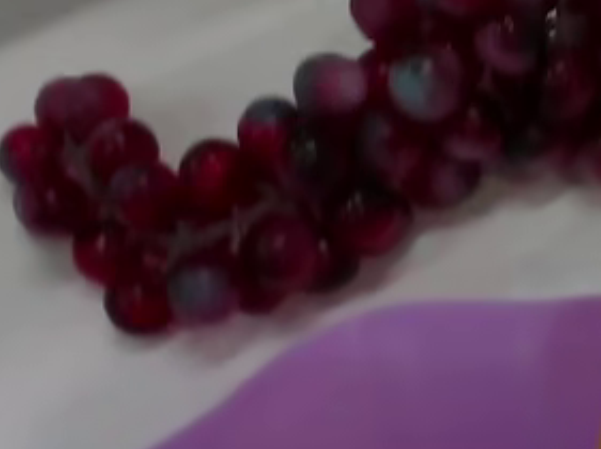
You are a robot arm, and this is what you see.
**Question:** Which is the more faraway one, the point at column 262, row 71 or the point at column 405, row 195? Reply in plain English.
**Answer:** Probably the point at column 262, row 71.

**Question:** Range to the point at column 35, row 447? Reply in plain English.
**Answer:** It's about 32.8 centimetres away.

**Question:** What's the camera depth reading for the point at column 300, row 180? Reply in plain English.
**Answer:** Maybe 32.7 centimetres.

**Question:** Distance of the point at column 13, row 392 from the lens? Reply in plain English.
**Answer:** That's 33.9 centimetres.

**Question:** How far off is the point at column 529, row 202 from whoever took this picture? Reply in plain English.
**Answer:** Roughly 35.4 centimetres from the viewpoint.

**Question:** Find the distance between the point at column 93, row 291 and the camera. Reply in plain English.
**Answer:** It's about 35.6 centimetres away.

